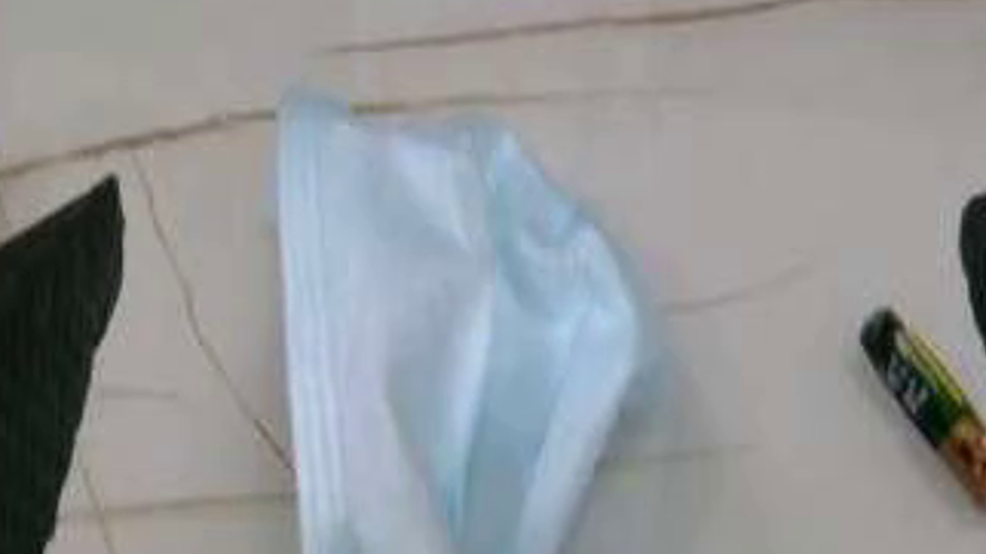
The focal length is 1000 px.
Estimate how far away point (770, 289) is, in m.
0.27
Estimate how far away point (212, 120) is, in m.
0.34
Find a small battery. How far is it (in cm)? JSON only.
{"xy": [907, 365], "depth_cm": 23.7}
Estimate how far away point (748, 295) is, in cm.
26.6
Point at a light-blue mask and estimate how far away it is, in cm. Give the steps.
Position in the image: (463, 329)
Opposite edges: (289, 384), (629, 384)
Span in pixels = 629 - 289 = 340 px
True span ≈ 7.4 cm
Distance from the camera = focal length × true span / span in pixels = 1000 × 7.4 / 340 = 21.8 cm
